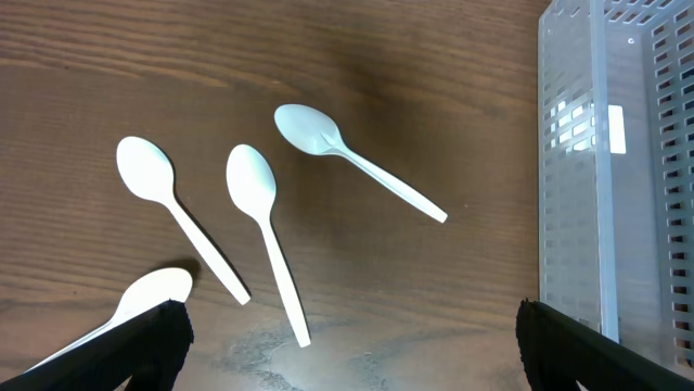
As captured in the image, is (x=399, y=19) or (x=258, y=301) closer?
(x=258, y=301)

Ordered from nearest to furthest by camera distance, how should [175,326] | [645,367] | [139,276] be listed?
[645,367] → [175,326] → [139,276]

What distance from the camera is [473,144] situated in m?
0.306

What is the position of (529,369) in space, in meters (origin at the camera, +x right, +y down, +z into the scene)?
(0.046, 0.044, 0.089)

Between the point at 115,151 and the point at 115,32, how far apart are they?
0.109 meters

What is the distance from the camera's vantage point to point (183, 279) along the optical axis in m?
0.265

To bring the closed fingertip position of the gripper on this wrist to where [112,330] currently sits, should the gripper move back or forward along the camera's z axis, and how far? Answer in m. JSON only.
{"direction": "back", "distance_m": 0.023}

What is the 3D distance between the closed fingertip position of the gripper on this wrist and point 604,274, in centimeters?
19.2

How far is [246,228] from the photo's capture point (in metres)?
0.283

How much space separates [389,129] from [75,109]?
26.4cm

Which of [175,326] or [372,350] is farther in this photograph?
[372,350]

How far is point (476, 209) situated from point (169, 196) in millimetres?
252

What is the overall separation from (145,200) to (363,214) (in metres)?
0.176

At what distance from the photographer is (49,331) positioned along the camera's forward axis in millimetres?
261

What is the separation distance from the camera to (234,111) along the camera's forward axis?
11.74 inches

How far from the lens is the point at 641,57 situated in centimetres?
32.4

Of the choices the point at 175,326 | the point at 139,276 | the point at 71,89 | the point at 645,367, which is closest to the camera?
the point at 645,367

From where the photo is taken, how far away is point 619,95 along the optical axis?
1.039ft

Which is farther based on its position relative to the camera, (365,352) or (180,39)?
(180,39)

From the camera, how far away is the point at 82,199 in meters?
0.279

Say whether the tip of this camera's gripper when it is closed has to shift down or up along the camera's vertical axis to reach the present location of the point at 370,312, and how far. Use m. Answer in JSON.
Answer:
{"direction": "down", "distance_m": 0.058}

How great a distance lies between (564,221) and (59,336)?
38.9cm

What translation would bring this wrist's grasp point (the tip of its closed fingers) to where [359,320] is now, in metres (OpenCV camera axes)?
(0.009, 0.064, 0.181)

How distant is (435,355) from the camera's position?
275 millimetres

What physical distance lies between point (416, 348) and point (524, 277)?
10.6 centimetres

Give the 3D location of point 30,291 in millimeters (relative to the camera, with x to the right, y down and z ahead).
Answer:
(-242, 72, 265)

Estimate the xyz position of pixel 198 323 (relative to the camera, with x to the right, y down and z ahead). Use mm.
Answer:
(-116, 97, 269)
